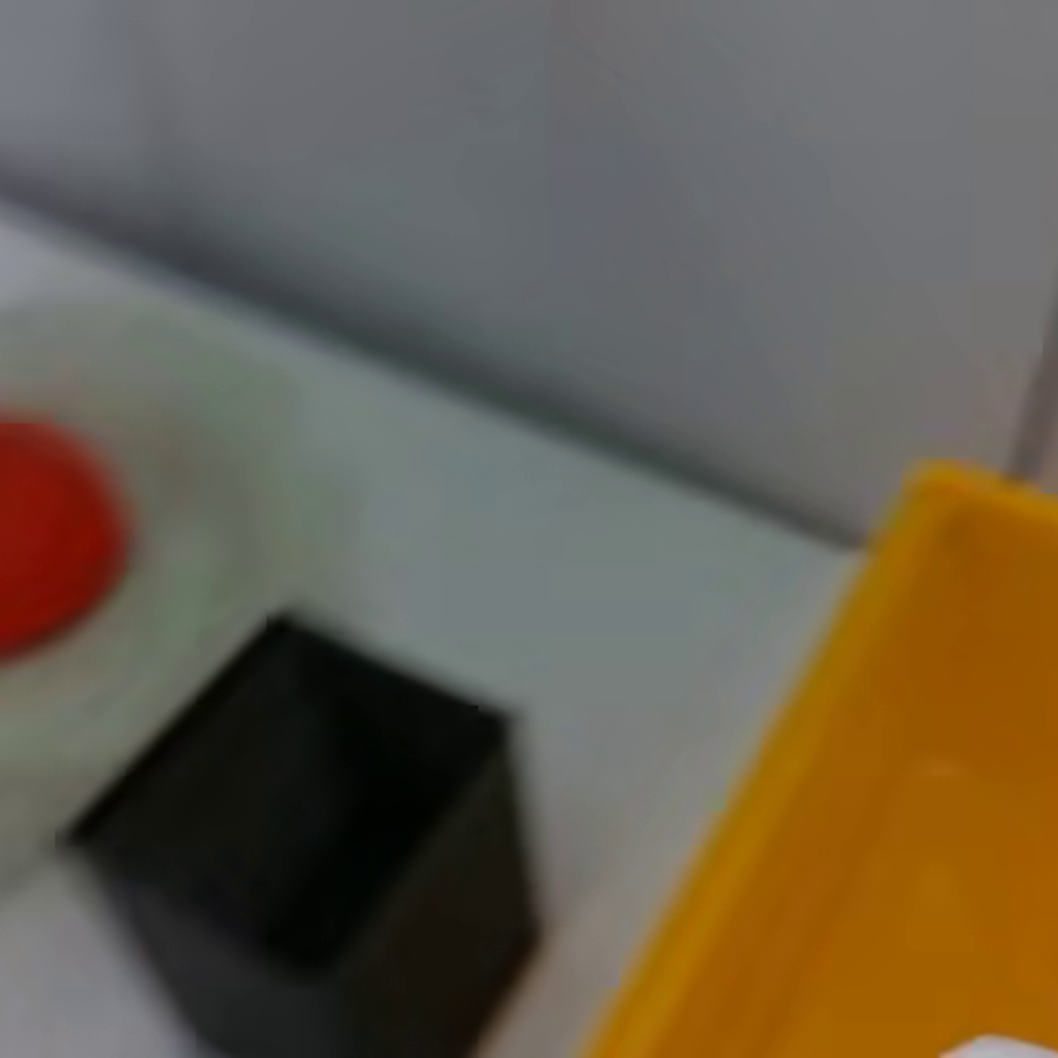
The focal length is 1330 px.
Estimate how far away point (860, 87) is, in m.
0.390
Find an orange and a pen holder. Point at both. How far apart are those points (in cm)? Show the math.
Orange: at (40, 541), depth: about 42.6 cm
Pen holder: at (316, 860), depth: about 38.6 cm
Gap across the image: about 13.4 cm
Depth gap = 42.6 - 38.6 = 4.0 cm
Total distance = sqrt(gap across the image^2 + depth gap^2) = sqrt(13.4^2 + 4.0^2) = 14.0 cm
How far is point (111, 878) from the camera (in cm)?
30.2
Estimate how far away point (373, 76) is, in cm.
48.6
